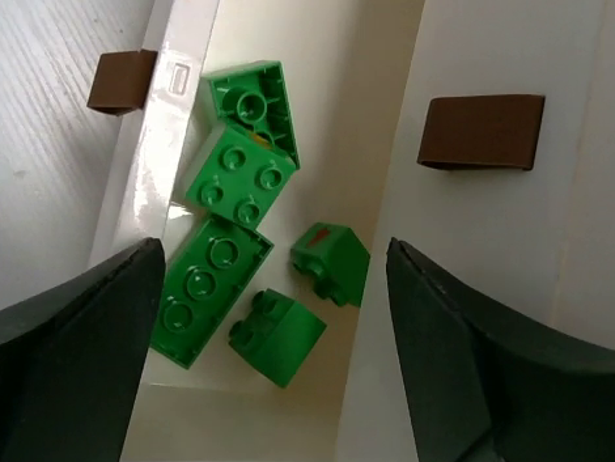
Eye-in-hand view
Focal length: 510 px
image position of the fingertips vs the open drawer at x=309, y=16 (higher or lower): Lower.
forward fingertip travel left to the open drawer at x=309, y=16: 138 mm.
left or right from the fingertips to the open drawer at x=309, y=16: Right.
